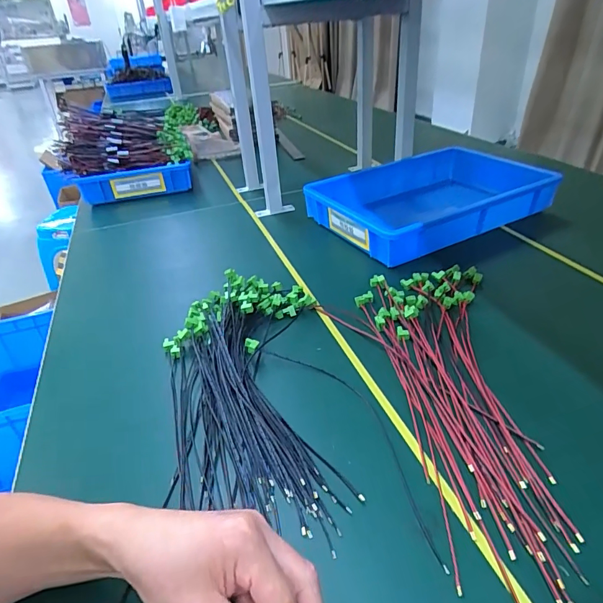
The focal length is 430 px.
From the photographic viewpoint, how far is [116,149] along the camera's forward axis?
38.01 inches

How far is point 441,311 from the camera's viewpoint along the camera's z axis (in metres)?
0.608

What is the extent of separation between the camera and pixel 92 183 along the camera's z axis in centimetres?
96.3

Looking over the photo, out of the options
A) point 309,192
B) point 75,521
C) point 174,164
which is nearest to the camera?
point 75,521

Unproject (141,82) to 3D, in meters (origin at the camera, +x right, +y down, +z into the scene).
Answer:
(-0.733, -1.004, 1.964)

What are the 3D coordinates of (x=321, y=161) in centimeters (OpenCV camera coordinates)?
(6.1, -43.5, 132.9)

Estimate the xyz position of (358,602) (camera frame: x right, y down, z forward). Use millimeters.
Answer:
(44, 232, 330)

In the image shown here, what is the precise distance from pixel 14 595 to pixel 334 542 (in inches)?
9.65

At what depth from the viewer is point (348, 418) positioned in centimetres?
47.6

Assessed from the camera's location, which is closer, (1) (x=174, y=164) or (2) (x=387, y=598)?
(2) (x=387, y=598)

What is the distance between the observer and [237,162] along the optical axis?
132.2 centimetres

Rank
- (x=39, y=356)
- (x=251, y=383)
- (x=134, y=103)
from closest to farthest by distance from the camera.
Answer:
(x=251, y=383)
(x=39, y=356)
(x=134, y=103)

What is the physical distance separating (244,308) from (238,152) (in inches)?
33.49

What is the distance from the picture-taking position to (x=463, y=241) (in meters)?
0.793

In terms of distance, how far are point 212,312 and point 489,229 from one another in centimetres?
53.9

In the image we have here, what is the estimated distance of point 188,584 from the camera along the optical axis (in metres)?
0.262

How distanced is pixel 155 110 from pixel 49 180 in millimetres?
555

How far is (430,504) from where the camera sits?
387 mm

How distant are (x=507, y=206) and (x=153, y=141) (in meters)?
0.805

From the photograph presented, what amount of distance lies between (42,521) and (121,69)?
92.53 inches

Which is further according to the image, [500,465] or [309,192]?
[309,192]

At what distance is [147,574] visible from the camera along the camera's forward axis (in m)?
0.267

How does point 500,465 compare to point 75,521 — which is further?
point 500,465
